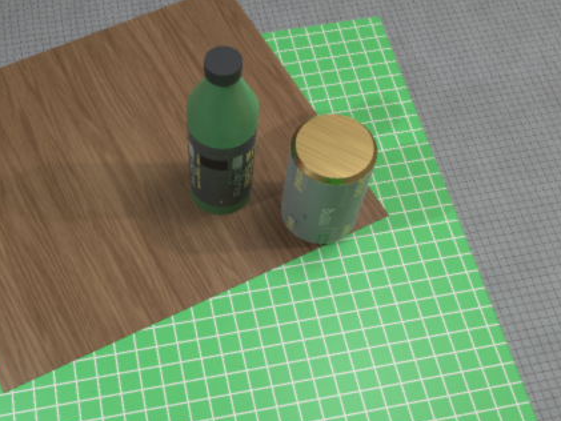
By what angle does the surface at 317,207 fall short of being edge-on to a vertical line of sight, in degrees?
0
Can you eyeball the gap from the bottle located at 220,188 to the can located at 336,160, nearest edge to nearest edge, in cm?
3.1
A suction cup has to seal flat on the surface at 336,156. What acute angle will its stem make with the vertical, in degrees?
0
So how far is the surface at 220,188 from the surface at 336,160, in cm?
11.6
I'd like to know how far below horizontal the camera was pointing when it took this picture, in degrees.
58
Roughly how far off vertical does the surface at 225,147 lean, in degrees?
0
